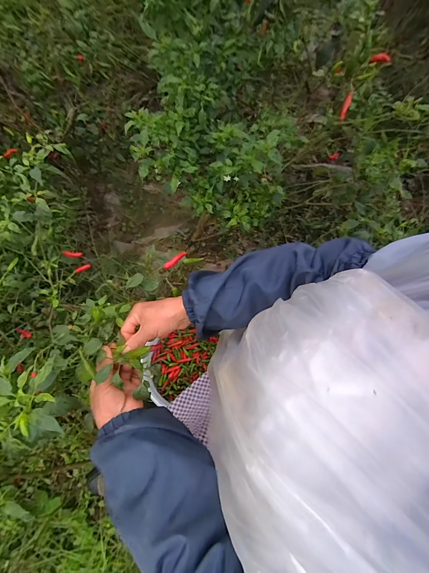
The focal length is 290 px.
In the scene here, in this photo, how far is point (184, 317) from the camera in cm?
41.7

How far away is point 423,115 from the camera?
2.347ft

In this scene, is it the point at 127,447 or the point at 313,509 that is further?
the point at 127,447

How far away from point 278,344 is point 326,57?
853 mm

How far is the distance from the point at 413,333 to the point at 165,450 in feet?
0.974

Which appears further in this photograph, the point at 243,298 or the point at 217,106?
the point at 217,106

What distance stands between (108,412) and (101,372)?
0.051 meters

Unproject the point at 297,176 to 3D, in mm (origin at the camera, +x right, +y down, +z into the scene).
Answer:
(377, -501, 1295)

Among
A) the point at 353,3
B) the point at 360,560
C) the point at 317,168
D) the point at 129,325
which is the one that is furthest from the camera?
the point at 317,168

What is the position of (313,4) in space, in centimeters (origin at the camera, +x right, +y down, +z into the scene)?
(20.1, -57.4, 58.2)

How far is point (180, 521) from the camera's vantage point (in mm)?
282

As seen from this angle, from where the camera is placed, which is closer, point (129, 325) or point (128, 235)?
point (129, 325)

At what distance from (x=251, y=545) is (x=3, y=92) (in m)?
0.993

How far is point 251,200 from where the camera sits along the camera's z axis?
724mm

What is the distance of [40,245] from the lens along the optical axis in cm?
54.2

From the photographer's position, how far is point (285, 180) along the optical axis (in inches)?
50.13

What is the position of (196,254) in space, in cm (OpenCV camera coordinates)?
(-7.3, -13.1, 118.5)

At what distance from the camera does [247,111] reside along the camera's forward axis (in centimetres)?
73.0

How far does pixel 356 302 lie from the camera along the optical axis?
0.562ft

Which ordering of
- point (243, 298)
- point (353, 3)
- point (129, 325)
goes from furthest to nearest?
point (353, 3)
point (129, 325)
point (243, 298)

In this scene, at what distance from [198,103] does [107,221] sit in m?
0.715

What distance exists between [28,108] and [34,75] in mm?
77

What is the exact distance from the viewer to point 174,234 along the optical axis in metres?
1.216
